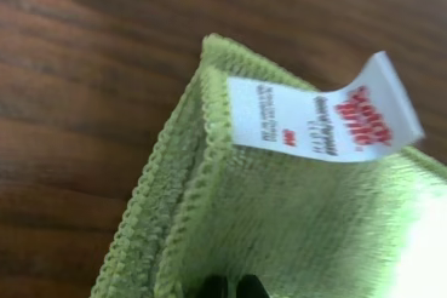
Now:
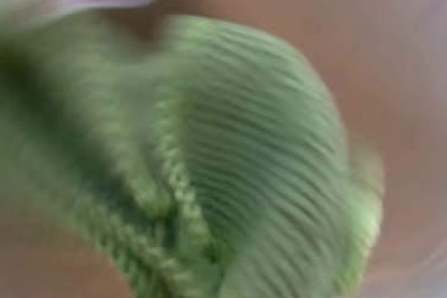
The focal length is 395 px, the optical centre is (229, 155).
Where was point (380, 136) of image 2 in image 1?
out of view
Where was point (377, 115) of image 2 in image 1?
out of view
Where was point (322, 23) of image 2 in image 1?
out of view
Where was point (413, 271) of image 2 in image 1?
out of view
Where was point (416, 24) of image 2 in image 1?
out of view
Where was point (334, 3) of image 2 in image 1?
out of view
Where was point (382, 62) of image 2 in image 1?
out of view
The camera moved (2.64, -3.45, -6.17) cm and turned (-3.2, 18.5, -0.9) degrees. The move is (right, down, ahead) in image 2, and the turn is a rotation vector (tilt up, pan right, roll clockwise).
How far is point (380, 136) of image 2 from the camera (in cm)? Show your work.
Match in image 1: out of view, so can't triangulate
Depth by eye: about 33.8 cm
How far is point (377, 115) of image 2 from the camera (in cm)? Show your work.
Match in image 1: out of view, so can't triangulate
Depth by eye: about 33.0 cm
